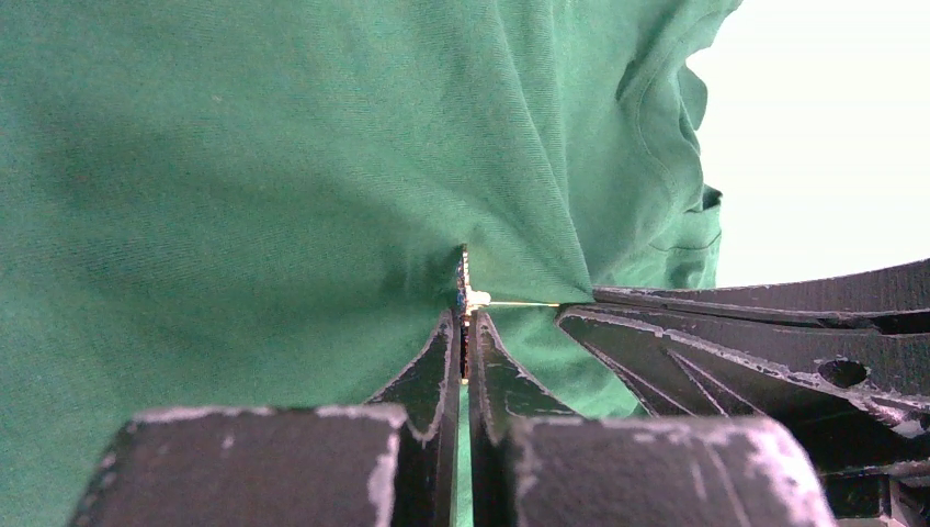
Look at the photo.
Question: How far must the end effector move forward until its tips are level with the green fabric @ (262, 150)?
(A) 3 cm
(B) 7 cm
(C) 4 cm
(D) 2 cm
Answer: D

Question: Please report the left/right offset of the green fabric @ (262, 150) from the gripper.
(A) 5 cm left
(B) 5 cm right
Answer: A

